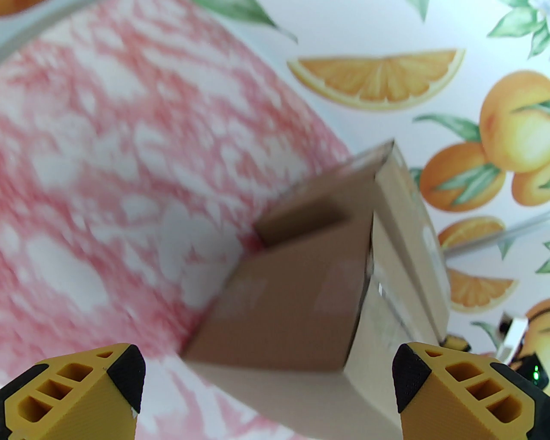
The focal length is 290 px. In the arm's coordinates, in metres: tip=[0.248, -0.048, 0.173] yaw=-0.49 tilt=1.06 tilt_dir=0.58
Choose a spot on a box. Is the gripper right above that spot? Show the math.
Box: at (377, 181)
Spot straight below the gripper: (119, 335)
Gap right in the image ≈ 0.149 m
Gap up in the image ≈ 0.133 m
Image right, in the arm's axes = (cos(yaw), sin(yaw)) = (cos(-0.49), sin(-0.49)) = (0.882, -0.471)
Image up, in the arm's axes = (-sin(yaw), cos(yaw)) = (0.471, 0.882)
Move = gap right * image right + gap up * image up = 0.149 * (0.882, -0.471) + 0.133 * (0.471, 0.882) = (0.194, 0.047) m
Target = tip + move = (0.248, -0.048) + (0.194, 0.047) = (0.442, -0.001) m
Distance to move = sqrt(0.194^2 + 0.047^2) = 0.200 m
Lined up (within 0.02 m)? 0.200 >= 0.02, so no
